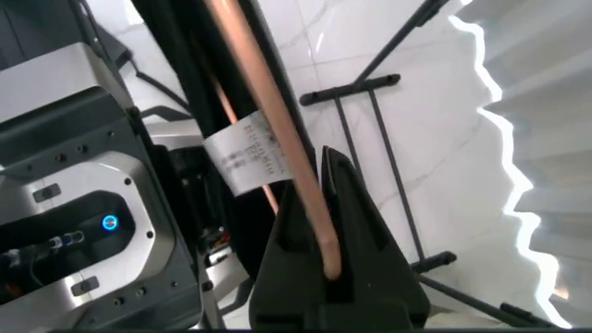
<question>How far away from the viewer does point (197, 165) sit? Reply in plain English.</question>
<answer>Around 84.7 cm.</answer>
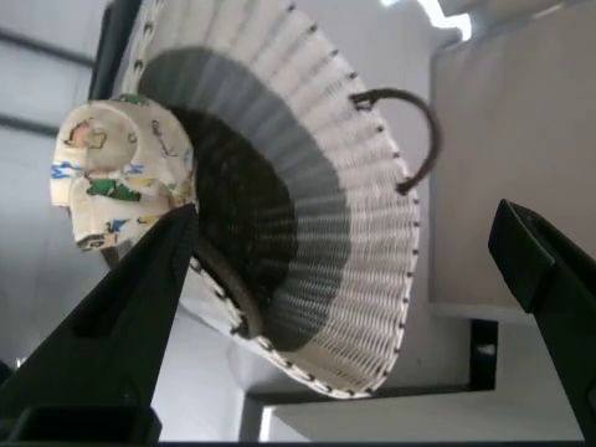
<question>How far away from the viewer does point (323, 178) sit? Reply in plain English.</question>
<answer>Around 69.2 cm.</answer>
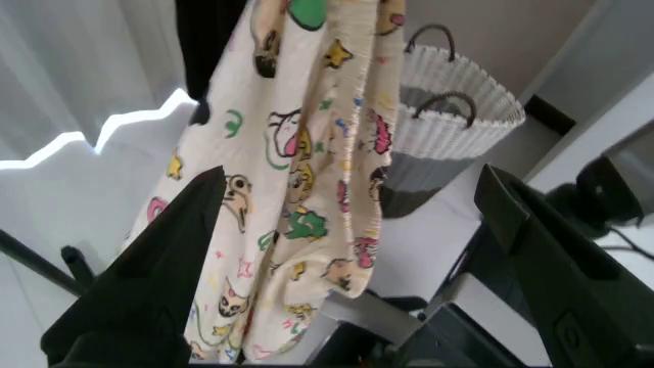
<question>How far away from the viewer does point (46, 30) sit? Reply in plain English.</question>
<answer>Around 87.3 cm.</answer>
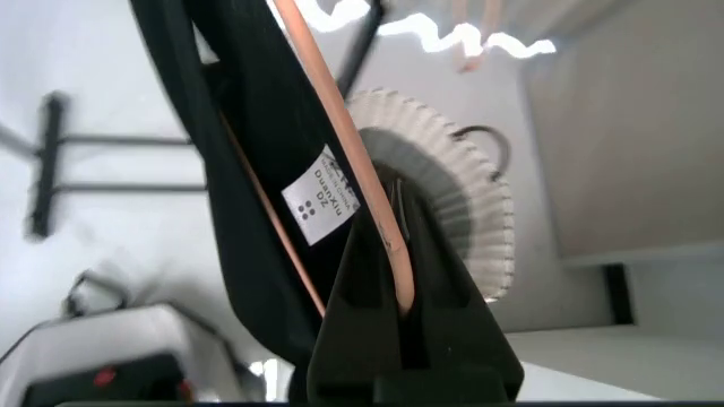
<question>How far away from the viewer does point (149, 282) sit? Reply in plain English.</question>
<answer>Around 101.4 cm.</answer>
